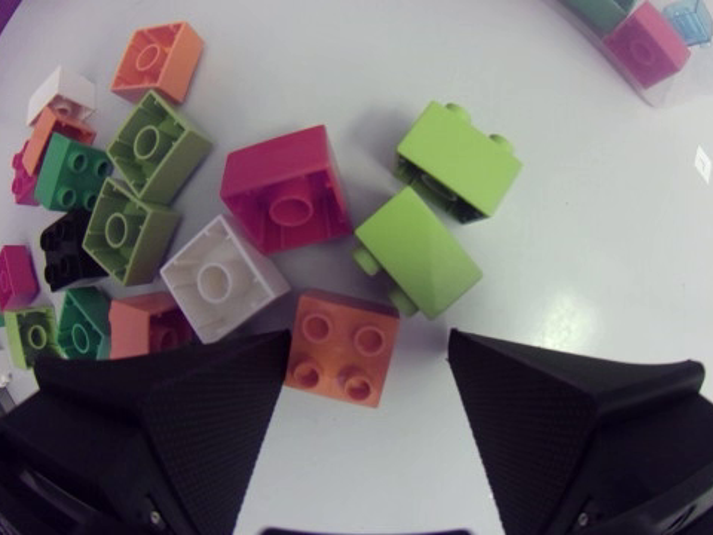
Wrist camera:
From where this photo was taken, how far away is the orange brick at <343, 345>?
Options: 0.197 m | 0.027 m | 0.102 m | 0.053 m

0.102 m

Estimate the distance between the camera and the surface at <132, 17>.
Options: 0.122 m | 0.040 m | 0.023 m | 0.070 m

0.122 m

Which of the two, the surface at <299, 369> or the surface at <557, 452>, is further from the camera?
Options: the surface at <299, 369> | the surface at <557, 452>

the surface at <299, 369>

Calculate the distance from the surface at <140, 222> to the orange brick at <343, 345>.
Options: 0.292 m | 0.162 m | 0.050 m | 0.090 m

0.090 m

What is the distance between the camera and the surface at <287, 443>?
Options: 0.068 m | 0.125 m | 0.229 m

0.125 m

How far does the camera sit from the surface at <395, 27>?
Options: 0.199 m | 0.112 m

0.112 m

